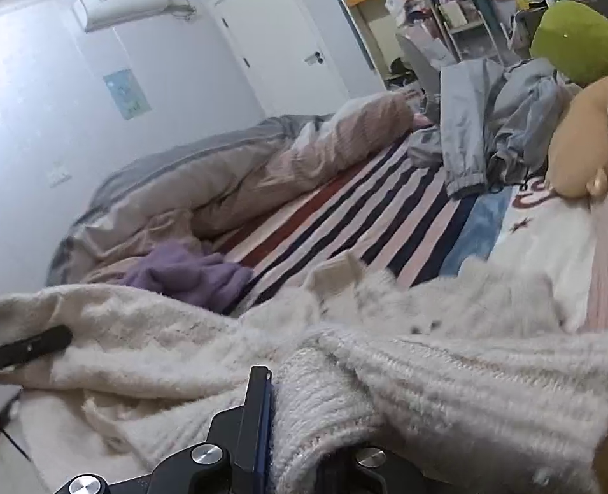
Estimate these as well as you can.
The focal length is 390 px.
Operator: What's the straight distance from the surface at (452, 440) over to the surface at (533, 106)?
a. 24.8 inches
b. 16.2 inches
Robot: a
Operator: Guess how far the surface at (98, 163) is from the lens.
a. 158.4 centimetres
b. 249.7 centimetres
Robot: b
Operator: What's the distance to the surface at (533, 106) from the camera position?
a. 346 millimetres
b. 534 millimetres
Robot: b
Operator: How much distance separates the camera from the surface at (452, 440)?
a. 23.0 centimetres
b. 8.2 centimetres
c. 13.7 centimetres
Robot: b
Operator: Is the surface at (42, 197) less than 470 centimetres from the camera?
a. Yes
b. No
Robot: a
